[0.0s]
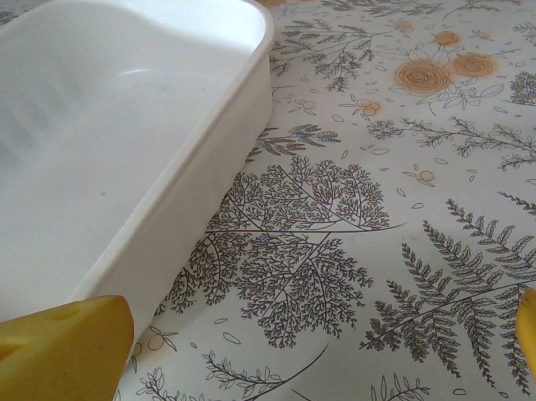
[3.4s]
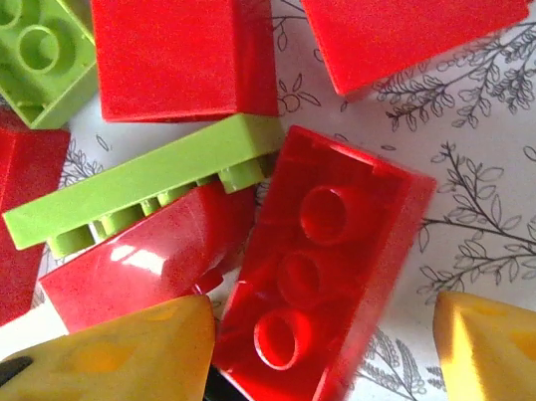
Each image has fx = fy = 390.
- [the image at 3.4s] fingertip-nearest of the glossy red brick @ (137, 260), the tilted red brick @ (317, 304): The tilted red brick
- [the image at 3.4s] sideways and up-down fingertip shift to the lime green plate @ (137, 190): Left by 40mm, up by 32mm
